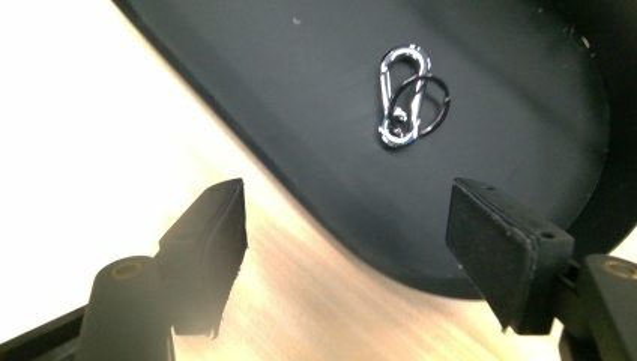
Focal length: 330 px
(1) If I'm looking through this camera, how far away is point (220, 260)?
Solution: 7.8 centimeters.
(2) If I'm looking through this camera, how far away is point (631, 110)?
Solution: 14.5 centimeters.
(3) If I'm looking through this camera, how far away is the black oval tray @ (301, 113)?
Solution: 16.1 centimeters.
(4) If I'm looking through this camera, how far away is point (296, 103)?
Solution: 16.2 centimeters.
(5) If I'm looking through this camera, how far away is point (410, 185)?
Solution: 15.8 centimeters.
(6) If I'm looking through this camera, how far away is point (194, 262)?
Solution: 6.8 centimeters.
